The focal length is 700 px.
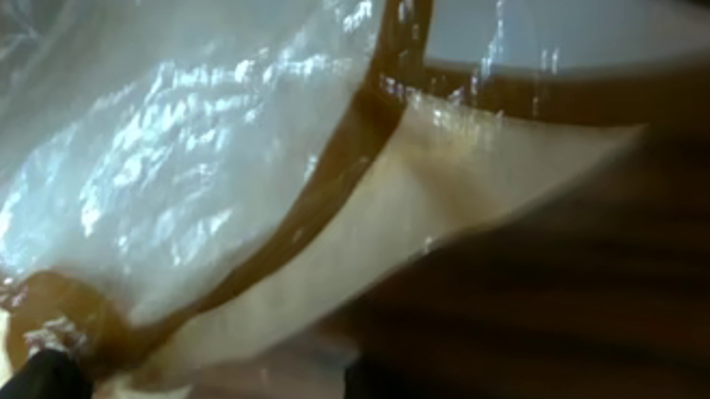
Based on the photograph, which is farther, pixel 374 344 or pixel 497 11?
pixel 374 344

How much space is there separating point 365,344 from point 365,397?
0.058ft

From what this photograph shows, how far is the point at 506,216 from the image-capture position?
89mm

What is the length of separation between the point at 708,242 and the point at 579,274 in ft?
0.045

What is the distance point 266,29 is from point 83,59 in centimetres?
2.9

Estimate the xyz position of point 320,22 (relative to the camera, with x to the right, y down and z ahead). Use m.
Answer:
(-0.004, -0.022, 0.085)

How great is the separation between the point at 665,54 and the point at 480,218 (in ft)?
0.088

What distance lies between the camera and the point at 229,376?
0.361ft

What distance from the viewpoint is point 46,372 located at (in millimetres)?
80

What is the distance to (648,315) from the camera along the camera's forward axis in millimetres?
89

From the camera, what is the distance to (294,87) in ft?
0.289

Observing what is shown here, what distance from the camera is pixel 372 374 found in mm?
87

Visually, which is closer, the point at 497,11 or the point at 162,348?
the point at 497,11

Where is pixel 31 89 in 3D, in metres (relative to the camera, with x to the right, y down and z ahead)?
(-0.049, -0.016, 0.098)

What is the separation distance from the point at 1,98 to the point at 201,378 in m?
0.055

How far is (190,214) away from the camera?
3.73 inches

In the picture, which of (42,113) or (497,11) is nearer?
(497,11)

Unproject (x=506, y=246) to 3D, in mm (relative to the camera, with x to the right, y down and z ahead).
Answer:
(18, 6, 92)

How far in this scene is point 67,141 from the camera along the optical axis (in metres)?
0.099

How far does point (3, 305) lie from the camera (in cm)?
10.6
